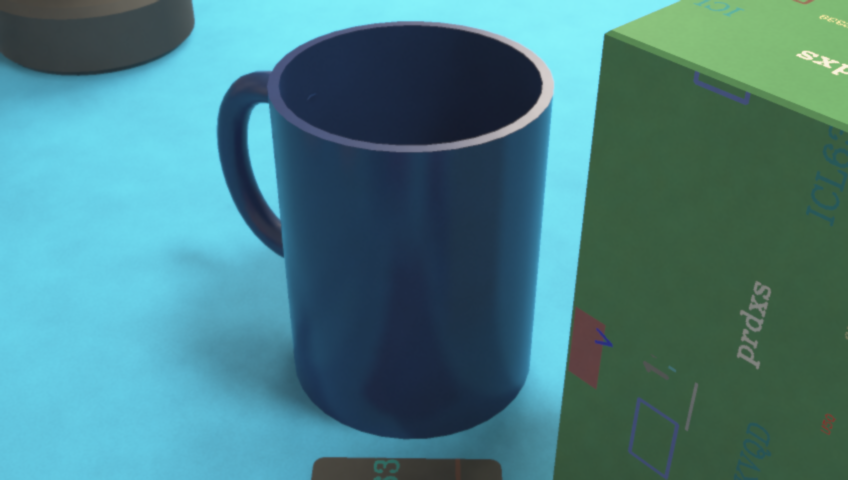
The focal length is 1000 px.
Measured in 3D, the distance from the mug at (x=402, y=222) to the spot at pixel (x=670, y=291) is 8.0 centimetres.
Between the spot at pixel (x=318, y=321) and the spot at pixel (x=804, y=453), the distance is 14.2 centimetres.
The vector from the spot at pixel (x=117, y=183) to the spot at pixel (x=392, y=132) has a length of 14.7 centimetres.
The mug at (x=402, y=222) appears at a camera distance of 24.9 centimetres.
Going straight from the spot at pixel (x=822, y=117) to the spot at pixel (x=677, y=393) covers 7.0 centimetres.
